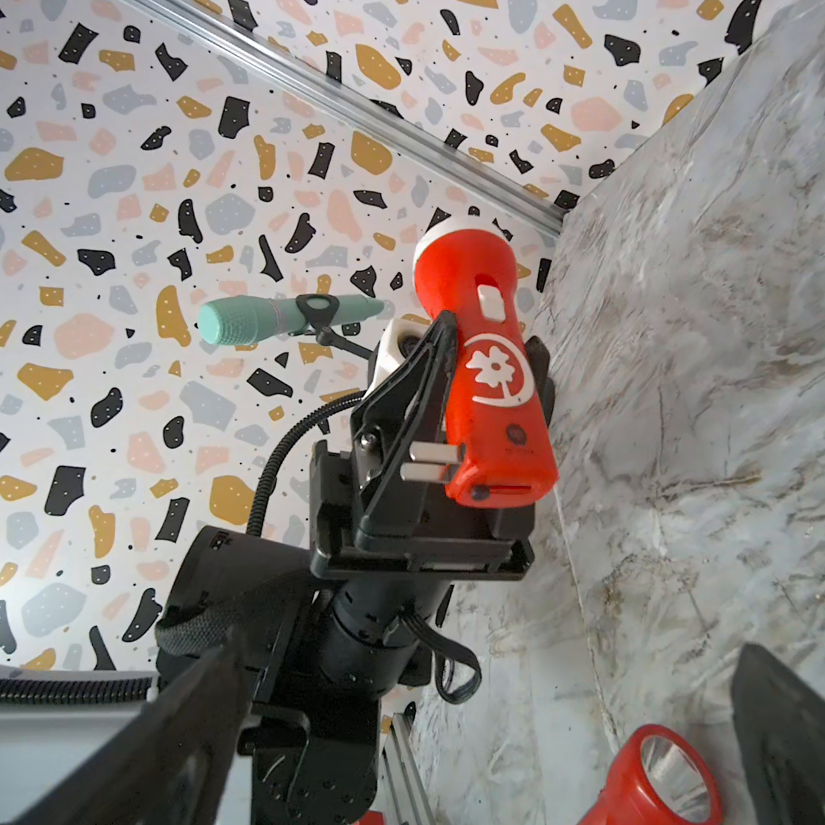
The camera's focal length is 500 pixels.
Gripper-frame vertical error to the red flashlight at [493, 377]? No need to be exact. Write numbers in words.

one centimetre up

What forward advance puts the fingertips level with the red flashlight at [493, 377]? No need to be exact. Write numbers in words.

ten centimetres

